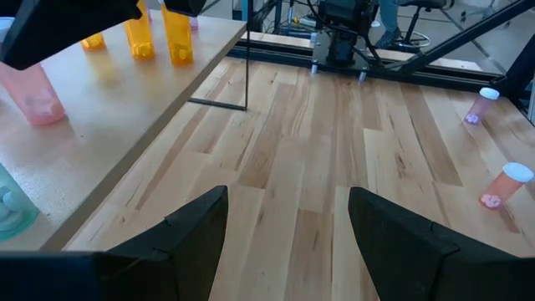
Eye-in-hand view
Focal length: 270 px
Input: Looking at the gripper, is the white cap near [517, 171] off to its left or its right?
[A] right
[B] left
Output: A
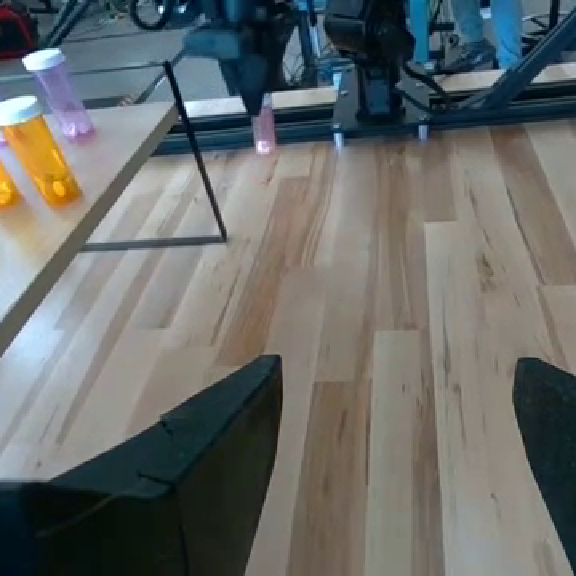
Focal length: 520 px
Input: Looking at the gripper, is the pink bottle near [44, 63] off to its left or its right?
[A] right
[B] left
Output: B
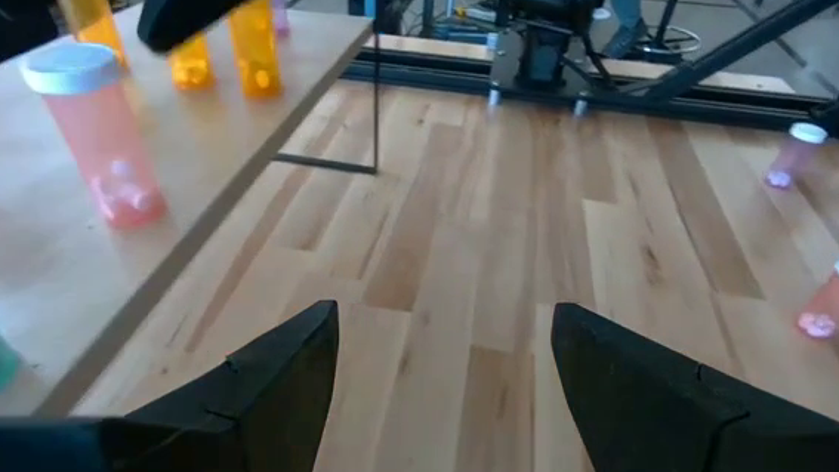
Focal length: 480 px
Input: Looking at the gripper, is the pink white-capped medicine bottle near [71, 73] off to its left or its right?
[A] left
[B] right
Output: A
